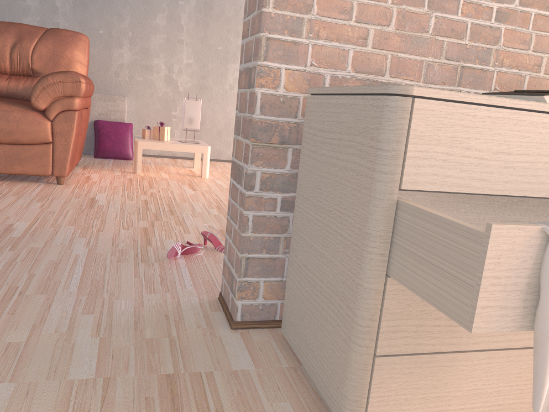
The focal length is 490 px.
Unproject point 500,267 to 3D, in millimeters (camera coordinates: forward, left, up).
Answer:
(598, -276, -76)

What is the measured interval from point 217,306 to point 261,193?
385mm

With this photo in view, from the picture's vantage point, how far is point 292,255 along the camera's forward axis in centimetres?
116

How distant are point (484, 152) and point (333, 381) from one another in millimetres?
488

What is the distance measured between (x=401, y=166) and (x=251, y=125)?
482 millimetres

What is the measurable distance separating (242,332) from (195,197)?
1.77 meters

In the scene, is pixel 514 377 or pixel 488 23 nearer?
pixel 514 377

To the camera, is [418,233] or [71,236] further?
[71,236]

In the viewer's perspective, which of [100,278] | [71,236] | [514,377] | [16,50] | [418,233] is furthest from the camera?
[16,50]

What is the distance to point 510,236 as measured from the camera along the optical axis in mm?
592

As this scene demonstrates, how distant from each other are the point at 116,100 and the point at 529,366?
4047mm

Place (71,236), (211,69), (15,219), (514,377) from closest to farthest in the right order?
(514,377)
(71,236)
(15,219)
(211,69)

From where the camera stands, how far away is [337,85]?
1.19 m

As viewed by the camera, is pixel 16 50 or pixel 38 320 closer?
pixel 38 320

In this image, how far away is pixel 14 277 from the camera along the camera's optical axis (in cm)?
143

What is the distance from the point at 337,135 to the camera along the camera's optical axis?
94 cm

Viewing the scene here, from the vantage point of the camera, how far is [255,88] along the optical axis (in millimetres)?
1136

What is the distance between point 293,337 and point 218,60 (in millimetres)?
3934

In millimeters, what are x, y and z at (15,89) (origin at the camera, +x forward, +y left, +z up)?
(3201, 1688, 756)

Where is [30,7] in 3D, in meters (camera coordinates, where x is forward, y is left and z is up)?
(4.13, 2.05, 1.67)

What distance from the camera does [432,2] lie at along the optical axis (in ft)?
3.97

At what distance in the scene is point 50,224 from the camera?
2.02 metres

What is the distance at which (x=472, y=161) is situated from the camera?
0.80 meters
